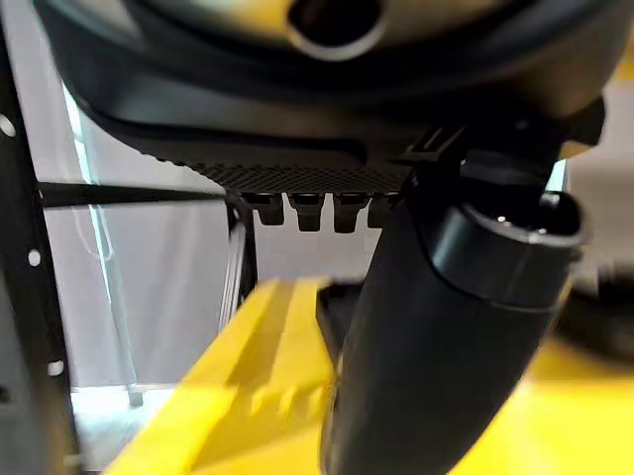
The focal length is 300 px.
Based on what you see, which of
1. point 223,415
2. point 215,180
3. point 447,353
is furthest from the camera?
point 223,415

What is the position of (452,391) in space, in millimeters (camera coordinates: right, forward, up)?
(27, 65, -31)

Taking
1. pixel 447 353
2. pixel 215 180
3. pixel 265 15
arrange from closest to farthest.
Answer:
pixel 265 15 < pixel 447 353 < pixel 215 180

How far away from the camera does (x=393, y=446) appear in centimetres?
7.6

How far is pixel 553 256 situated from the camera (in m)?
0.051

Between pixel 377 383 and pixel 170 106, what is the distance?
0.072m

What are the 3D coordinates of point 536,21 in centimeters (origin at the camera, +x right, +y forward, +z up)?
(2.6, 3.7, 2.9)

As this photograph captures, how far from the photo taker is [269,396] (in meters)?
0.219

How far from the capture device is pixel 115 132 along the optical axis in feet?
0.190

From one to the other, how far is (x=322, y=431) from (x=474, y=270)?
3.03 inches

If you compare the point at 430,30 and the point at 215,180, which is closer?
the point at 430,30

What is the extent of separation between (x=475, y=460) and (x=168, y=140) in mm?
214

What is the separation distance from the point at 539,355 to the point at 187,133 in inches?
12.43

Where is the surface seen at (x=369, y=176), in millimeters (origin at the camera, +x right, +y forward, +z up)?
(10, 75, 18)

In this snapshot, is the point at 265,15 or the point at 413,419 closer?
the point at 265,15

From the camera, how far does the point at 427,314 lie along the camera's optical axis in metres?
0.061

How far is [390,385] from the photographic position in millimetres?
69

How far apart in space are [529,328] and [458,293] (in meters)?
0.015

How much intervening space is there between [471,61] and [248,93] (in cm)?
3.5

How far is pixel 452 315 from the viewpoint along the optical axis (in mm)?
59

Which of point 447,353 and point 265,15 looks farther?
point 447,353

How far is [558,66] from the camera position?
4.3 cm

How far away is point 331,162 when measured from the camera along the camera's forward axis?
0.221 ft
